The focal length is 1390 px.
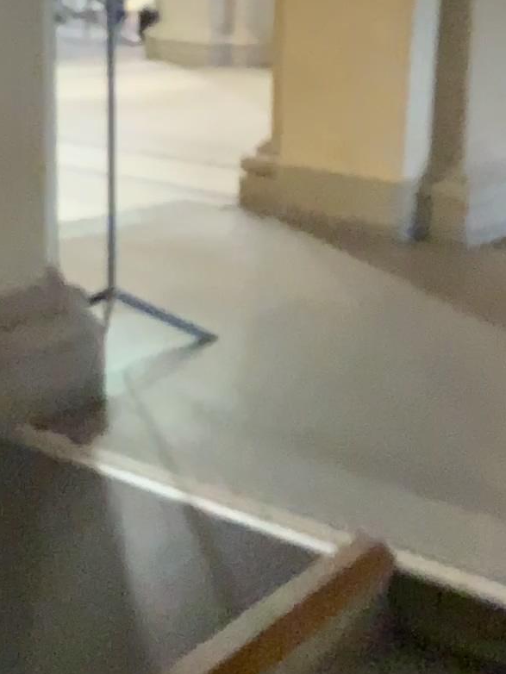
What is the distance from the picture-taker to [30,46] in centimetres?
312

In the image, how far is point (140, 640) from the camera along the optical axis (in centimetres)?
237

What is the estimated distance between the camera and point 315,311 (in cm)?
412

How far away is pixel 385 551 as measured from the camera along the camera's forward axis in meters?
2.58

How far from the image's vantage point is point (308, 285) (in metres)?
4.39

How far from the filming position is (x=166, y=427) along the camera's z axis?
3183 mm

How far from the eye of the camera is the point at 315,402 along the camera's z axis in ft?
11.1
